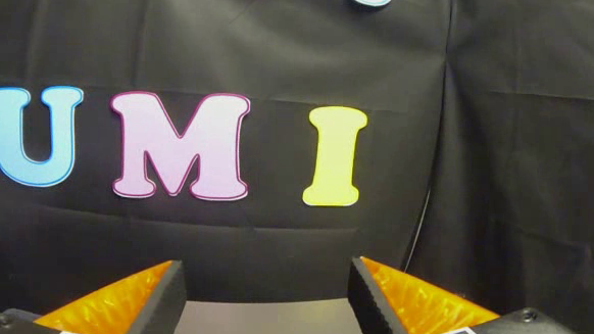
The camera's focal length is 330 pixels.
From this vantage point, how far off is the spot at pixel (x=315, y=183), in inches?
The depth is 34.4in.
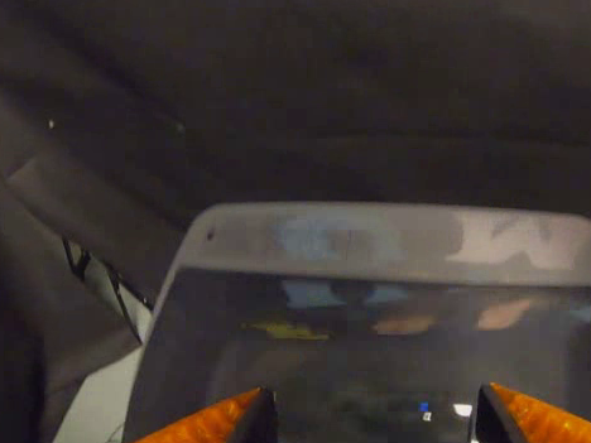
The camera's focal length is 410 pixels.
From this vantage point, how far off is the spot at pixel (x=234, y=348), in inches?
The depth is 11.4in.
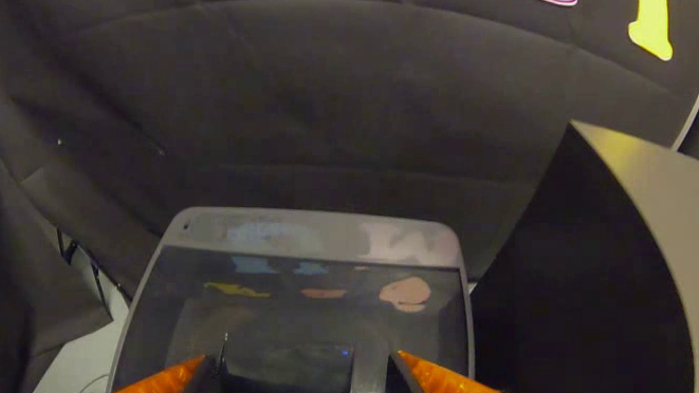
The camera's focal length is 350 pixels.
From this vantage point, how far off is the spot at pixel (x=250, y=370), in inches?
The depth is 11.3in.
